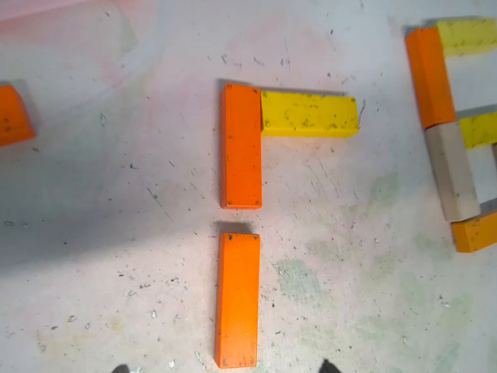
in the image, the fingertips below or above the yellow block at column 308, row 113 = below
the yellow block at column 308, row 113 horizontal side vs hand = right
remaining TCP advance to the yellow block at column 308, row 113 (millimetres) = 169
